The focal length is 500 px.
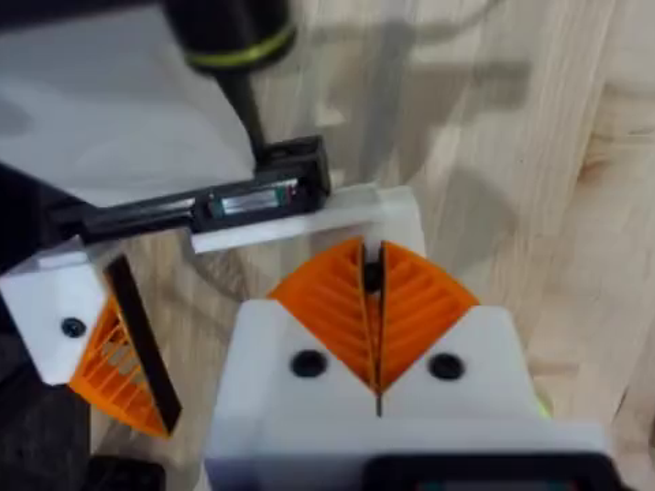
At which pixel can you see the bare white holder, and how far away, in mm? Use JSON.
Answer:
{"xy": [392, 216], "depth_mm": 205}

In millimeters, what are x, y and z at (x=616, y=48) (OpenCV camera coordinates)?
(196, -134, 323)

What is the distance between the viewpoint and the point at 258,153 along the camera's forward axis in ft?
0.635

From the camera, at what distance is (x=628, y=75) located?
32.7 cm

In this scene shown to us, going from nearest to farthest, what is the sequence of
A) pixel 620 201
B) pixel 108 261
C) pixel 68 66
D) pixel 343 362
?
pixel 68 66 → pixel 343 362 → pixel 108 261 → pixel 620 201

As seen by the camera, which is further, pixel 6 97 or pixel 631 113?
pixel 631 113

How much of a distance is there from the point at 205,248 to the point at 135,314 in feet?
0.222

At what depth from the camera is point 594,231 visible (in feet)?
1.188

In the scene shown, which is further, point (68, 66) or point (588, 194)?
point (588, 194)

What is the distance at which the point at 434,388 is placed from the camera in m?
0.128

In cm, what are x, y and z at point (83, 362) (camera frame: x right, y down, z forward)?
(-10.7, 5.1, 22.9)

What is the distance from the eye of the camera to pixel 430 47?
336 mm

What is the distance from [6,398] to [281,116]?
0.246m

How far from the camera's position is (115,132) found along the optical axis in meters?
0.129

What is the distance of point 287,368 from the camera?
14.0cm

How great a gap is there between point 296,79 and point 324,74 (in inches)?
0.78

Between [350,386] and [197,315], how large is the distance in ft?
1.015

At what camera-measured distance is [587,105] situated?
0.336m
